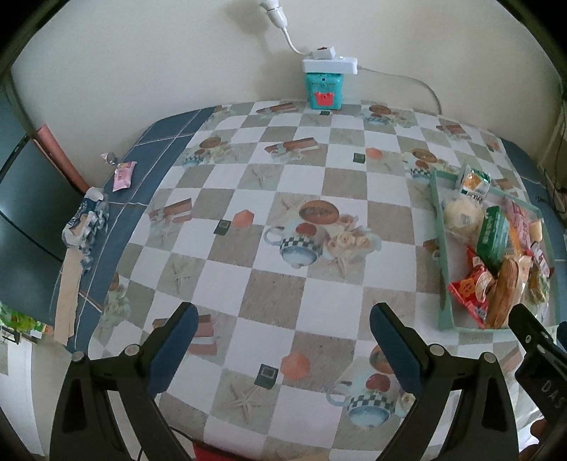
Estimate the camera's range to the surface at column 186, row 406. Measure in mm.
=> Looks like 182 millimetres.
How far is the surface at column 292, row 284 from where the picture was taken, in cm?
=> Roughly 24.6 centimetres.
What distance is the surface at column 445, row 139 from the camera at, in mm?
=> Around 333 millimetres.
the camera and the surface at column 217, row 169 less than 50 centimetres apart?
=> yes
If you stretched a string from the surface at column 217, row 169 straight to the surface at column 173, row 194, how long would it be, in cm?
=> It comes to 9.3 centimetres.
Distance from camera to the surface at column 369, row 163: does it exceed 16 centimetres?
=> yes
